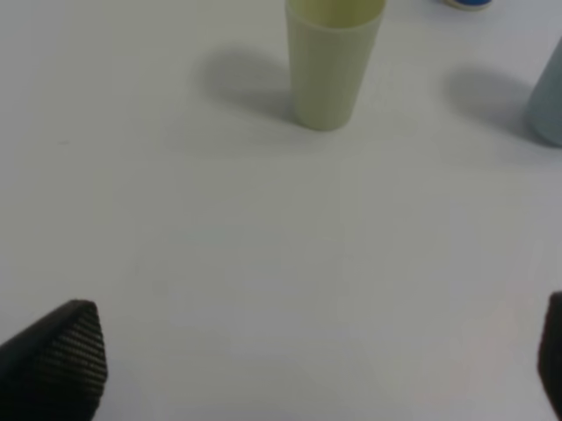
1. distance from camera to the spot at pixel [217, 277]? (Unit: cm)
36.2 cm
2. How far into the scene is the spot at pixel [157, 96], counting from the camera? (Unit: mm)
478 mm
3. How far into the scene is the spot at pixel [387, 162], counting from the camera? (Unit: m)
0.431 m
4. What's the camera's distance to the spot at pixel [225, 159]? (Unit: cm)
43.3 cm
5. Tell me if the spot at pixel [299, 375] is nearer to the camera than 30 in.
Yes
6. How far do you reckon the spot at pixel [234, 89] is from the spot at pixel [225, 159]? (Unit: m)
0.087 m
